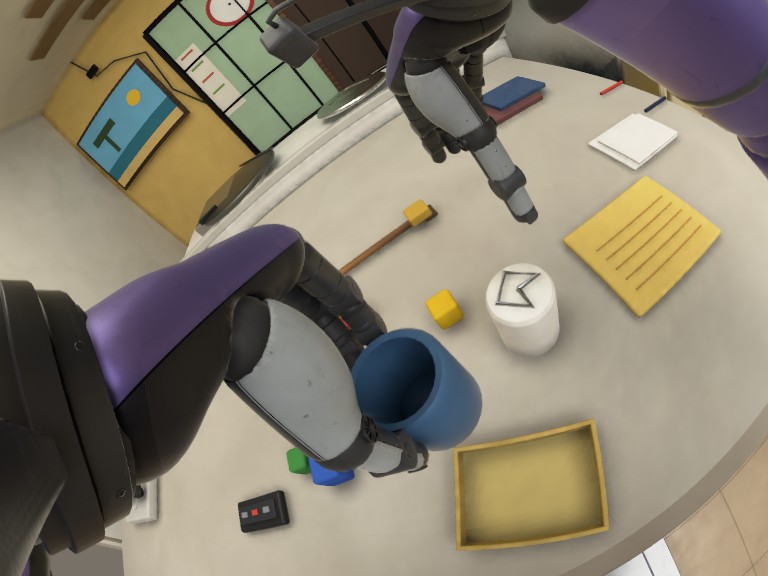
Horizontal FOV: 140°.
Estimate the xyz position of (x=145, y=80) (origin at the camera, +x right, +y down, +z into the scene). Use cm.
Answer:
(-188.9, -164.4, 158.1)

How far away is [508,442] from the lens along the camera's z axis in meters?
0.377

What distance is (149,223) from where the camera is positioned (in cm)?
236.1

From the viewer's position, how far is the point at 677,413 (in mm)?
284

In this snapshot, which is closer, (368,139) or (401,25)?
(401,25)

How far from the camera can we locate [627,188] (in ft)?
1.684

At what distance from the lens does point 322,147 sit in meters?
1.346

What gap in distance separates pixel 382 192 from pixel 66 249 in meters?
2.239

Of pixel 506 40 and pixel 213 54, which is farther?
pixel 213 54

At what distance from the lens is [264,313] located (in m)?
0.126

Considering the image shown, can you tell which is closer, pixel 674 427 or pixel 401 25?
pixel 401 25

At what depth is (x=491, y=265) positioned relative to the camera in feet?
2.004

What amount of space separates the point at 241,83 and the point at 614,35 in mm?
2645

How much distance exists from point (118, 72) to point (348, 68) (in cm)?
201.4

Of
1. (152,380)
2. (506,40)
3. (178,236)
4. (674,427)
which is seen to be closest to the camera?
(152,380)

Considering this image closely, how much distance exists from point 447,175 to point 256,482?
37.67 inches

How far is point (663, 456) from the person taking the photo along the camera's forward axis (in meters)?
0.267

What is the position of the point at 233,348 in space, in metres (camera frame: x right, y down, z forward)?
(-0.059, 0.024, 0.112)

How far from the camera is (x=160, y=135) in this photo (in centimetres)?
192.9

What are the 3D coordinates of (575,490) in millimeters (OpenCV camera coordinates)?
(266, 281, 314)

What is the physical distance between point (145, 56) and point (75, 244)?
159.1 cm

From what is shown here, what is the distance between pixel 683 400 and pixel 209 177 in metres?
3.183

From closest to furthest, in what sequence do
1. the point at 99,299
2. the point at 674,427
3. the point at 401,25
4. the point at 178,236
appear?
the point at 401,25
the point at 674,427
the point at 99,299
the point at 178,236
